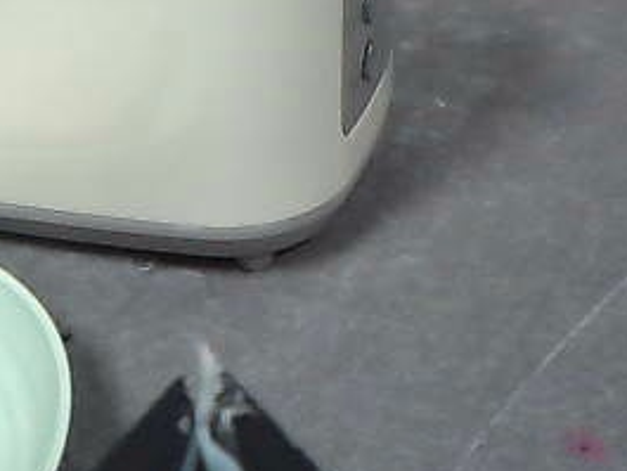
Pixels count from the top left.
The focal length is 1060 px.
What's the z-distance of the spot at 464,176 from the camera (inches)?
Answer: That's 16.6 inches.
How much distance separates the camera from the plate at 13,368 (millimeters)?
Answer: Approximately 311 millimeters.
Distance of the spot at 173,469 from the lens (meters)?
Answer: 0.103 meters or so.
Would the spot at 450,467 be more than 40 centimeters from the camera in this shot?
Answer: No
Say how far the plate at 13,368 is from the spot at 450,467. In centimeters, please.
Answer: About 12.8 centimeters, straight-line.
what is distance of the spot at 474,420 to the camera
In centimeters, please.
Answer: 31.2 centimeters or so.
